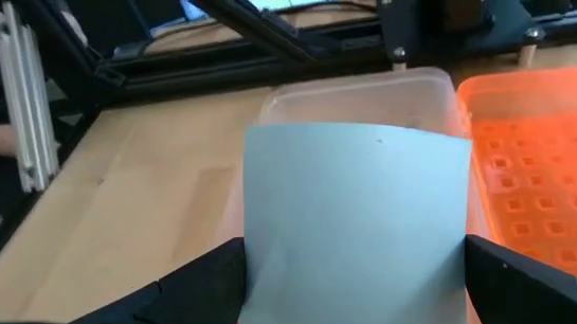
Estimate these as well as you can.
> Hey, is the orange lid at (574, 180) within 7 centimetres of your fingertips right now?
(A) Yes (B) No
B
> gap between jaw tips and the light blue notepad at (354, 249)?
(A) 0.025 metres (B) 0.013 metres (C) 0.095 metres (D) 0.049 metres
A
